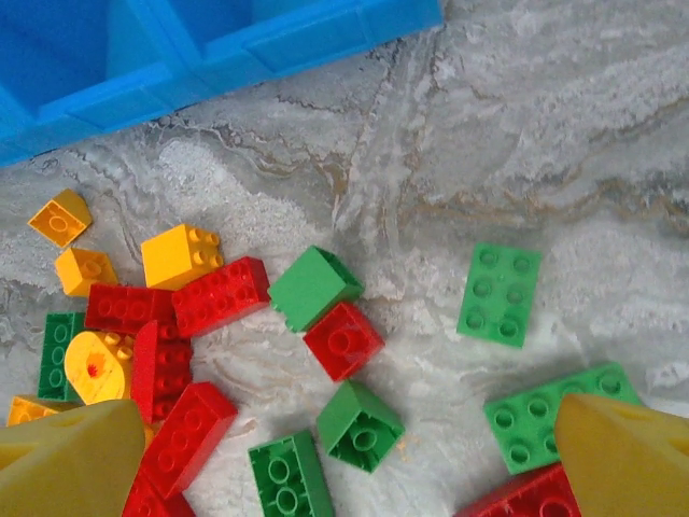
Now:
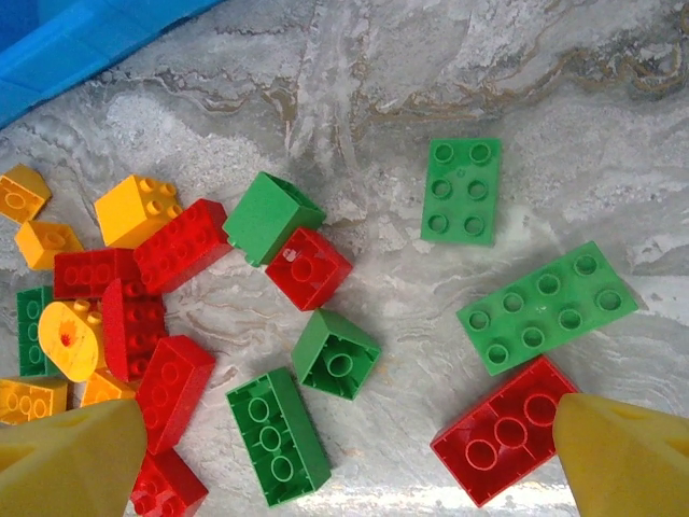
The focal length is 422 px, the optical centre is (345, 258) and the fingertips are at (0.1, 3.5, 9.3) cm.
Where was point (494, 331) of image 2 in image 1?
[518, 431]
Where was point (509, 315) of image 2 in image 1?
[534, 418]
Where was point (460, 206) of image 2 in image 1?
[497, 308]
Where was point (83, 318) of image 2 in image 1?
[113, 352]
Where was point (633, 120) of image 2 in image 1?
[662, 253]
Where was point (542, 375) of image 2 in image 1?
[560, 482]
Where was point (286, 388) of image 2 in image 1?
[308, 452]
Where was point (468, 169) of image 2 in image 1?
[509, 275]
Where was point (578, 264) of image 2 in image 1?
[603, 382]
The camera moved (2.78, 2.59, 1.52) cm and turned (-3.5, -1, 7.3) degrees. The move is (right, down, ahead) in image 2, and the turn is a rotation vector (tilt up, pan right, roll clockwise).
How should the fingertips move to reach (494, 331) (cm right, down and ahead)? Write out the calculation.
Match in image 1: (518, 431)
Lens distortion: small
Without the rotation = (518, 431) rotated by (3.5, 1, -7.3) degrees = (542, 380)
Disparity in y = 380 - 331 = 49 px
Pixels from centre = 380 - 258 = 122 px
Depth = (focal length × move down - pixels from centre × move ahead) / disparity = (422 × 2.59 - 122 × 1.52) / 49 = (1092.98 - 185.44) / 49 = 907.54 / 49 = 18.5 cm
Right of the camera = (x - centre x) × depth / focal length = (494 - 345) × 18.5 / 422 = 6.5 cm
Down from the camera = (y - centre y) × depth / focal length = (331 - 258) × 18.5 / 422 = 3.2 cm
From the fingertips = (right, down, depth) - fingertips = (6.5, 3.2, 18.5) - (0.1, 3.5, 9.3) = (6.4, -0.3, 9.2) cm
Would the fingertips close on that exact spot? no
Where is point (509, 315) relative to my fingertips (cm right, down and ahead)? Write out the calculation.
Match in image 1: (534, 418)
Lens distortion: small
Without the rotation = (534, 418) rotated by (3.5, 1, -7.3) degrees = (556, 365)
Disparity in y = 365 - 315 = 50 px
Pixels from centre = 365 - 258 = 107 px
Depth = (focal length × move down - pixels from centre × move ahead) / disparity = (422 × 2.59 - 107 × 1.52) / 50 = (1092.98 - 162.64) / 50 = 930.34 / 50 = 18.6 cm
Right of the camera = (x - centre x) × depth / focal length = (509 - 345) × 18.6 / 422 = 7.2 cm
Down from the camera = (y - centre y) × depth / focal length = (315 - 258) × 18.6 / 422 = 2.5 cm
From the fingertips = (right, down, depth) - fingertips = (7.2, 2.5, 18.6) - (0.1, 3.5, 9.3) = (7.1, -1.0, 9.3) cm
Would the fingertips close on that exact spot? no
